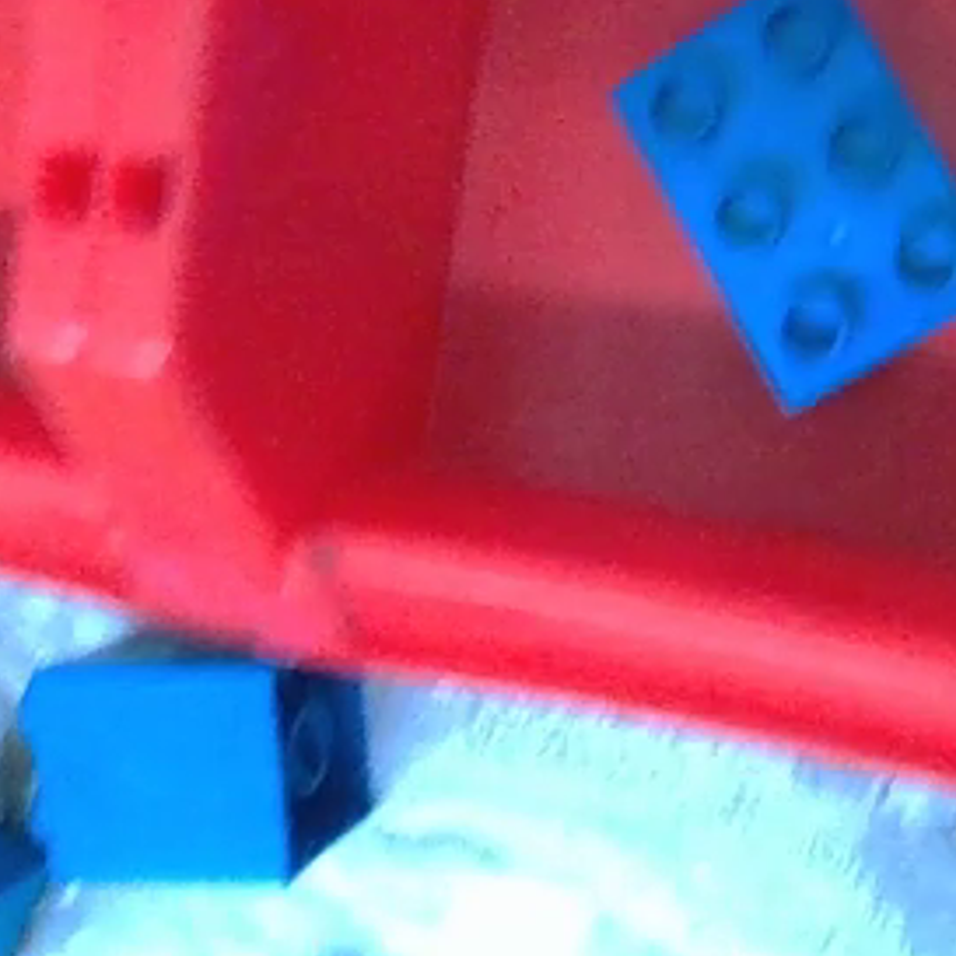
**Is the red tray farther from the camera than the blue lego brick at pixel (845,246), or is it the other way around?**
The blue lego brick.

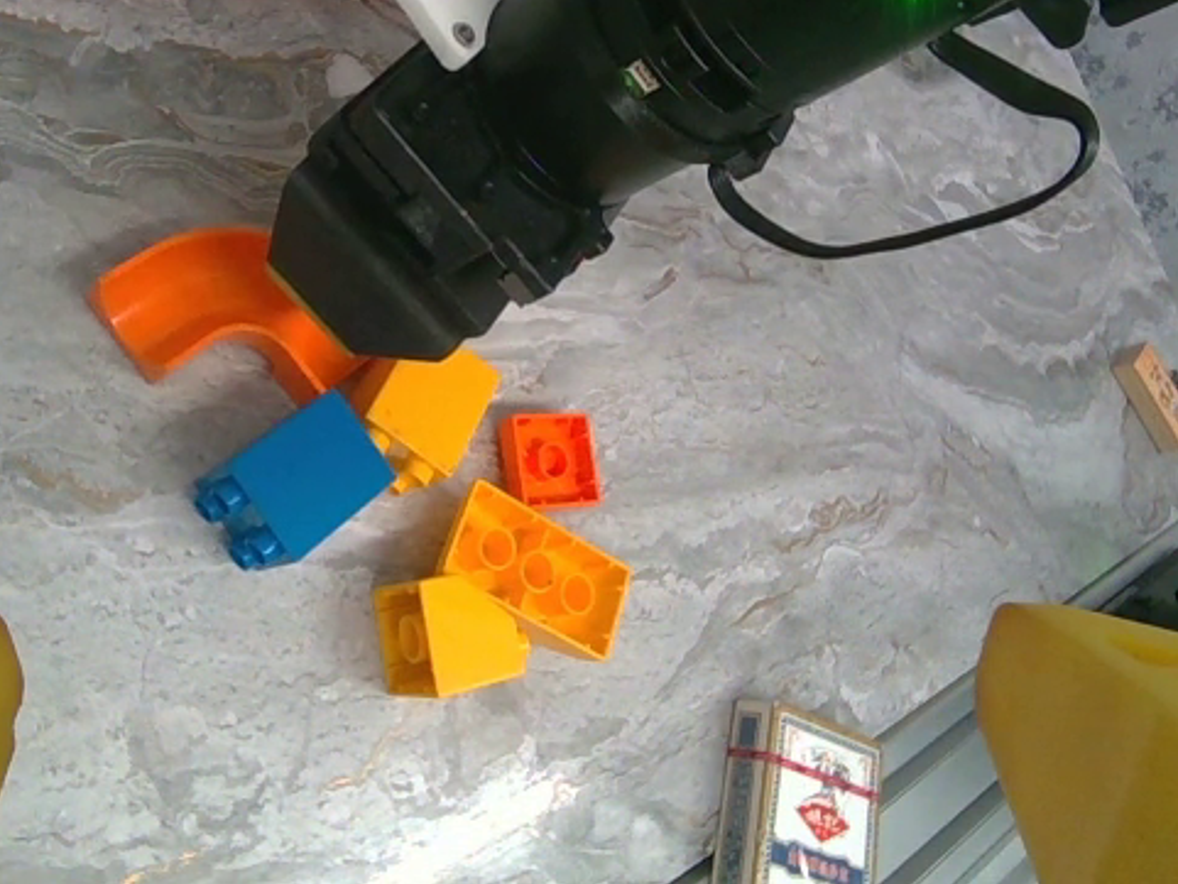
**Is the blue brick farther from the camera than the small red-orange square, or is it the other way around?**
The small red-orange square.

